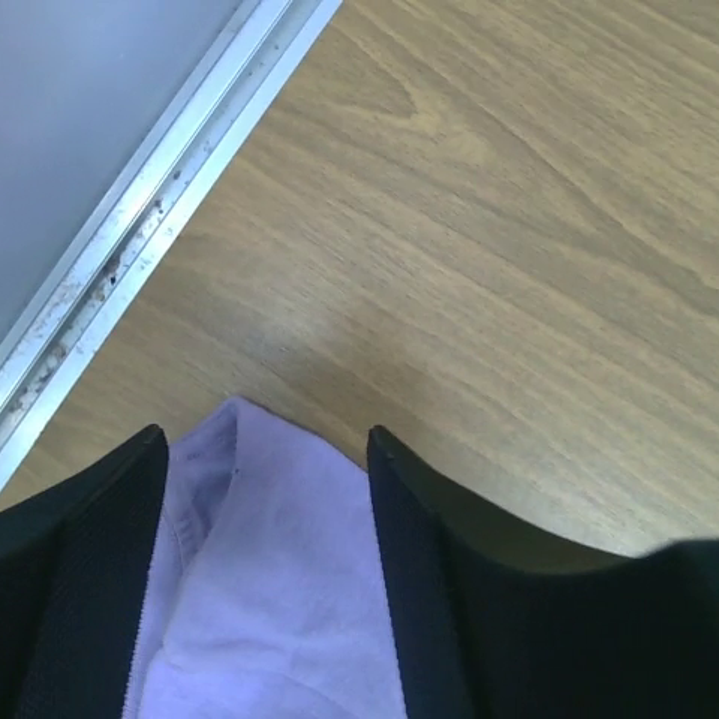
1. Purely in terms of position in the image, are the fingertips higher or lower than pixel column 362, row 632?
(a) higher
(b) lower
a
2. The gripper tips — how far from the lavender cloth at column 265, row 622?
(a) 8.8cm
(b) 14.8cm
a
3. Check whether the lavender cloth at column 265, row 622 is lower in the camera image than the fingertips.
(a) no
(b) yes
b
